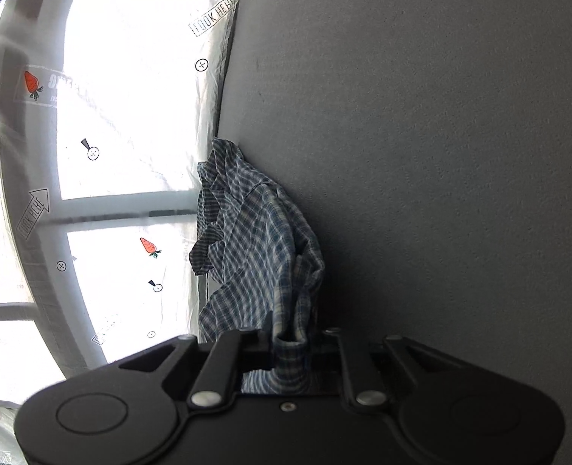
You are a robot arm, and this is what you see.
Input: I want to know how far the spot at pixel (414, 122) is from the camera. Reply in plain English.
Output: The spot at pixel (414, 122) lies at roughly 0.150 m from the camera.
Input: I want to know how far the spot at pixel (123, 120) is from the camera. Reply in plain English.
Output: The spot at pixel (123, 120) lies at roughly 0.473 m from the camera.
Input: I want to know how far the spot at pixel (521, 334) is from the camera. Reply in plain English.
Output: The spot at pixel (521, 334) lies at roughly 0.092 m from the camera.
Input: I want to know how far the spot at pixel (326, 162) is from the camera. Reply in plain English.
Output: The spot at pixel (326, 162) lies at roughly 0.236 m from the camera.
